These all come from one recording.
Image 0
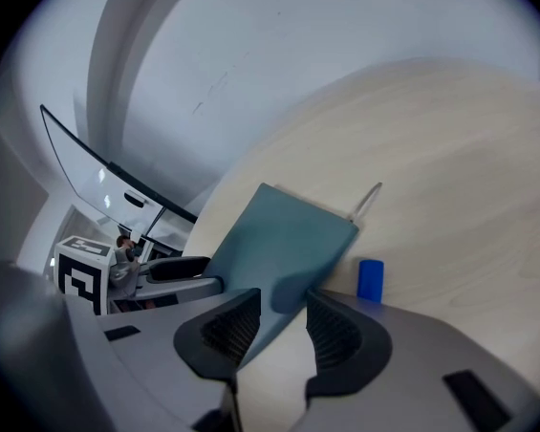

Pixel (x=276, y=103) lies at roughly 0.455m from the camera.
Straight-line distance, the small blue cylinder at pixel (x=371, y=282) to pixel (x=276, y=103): 0.597m.
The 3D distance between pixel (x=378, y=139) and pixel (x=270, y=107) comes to 0.479m.
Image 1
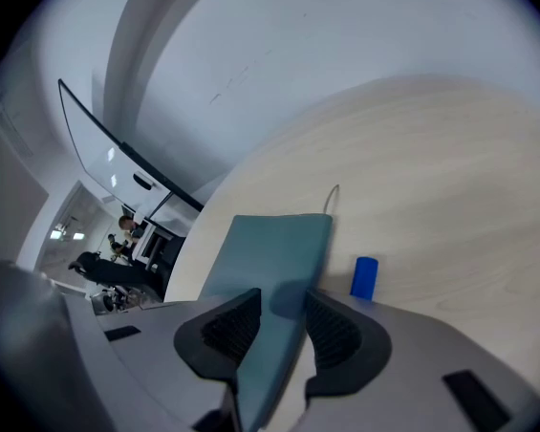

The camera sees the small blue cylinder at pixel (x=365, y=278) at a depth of 0.088m.
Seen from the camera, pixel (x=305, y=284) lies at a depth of 0.126m.
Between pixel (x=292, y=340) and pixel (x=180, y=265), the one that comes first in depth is pixel (x=292, y=340).
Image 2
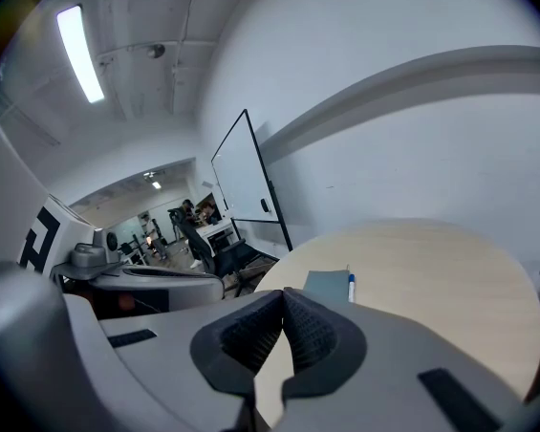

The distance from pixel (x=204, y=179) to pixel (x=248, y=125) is 3.234m.
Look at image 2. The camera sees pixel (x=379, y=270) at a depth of 0.405m.
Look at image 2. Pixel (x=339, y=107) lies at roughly 0.708m from the camera.
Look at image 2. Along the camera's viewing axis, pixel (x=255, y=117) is 1.177m out.
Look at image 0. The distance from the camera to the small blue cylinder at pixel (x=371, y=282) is 0.082m.
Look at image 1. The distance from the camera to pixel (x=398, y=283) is 0.080m.
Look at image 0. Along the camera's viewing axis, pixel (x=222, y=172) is 0.823m out.
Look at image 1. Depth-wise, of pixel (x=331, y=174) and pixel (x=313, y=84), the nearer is pixel (x=331, y=174).
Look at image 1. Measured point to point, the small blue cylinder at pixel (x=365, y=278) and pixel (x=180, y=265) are 0.408m apart.
